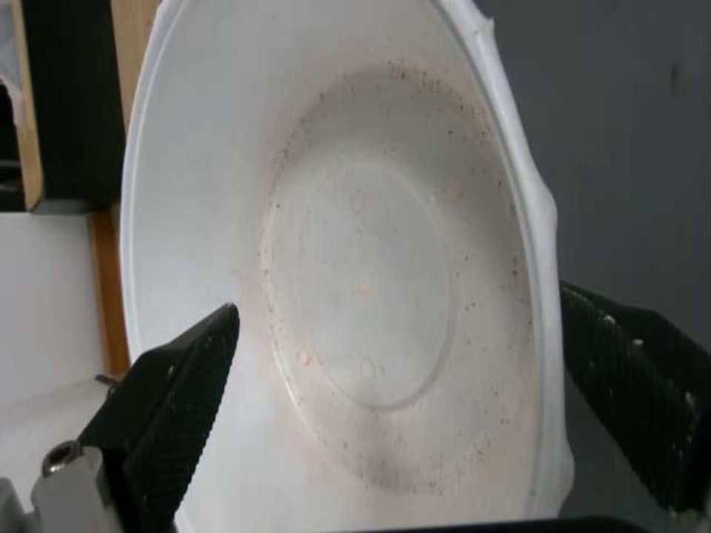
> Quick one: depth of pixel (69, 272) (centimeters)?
Along the camera's viewing axis, pixel (69, 272) is 43.6 cm out.
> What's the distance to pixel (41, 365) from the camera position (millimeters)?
Seen from the camera, pixel (41, 365) lies at a depth of 431 mm.
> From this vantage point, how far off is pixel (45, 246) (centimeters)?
From where the picture was taken, pixel (45, 246) is about 41.5 cm away.
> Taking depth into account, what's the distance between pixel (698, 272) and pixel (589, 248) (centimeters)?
The actual distance between pixel (698, 272) and pixel (589, 248) is close to 4.0 cm.
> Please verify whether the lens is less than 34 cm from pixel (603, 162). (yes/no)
yes
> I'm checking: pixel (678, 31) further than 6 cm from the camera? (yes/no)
yes
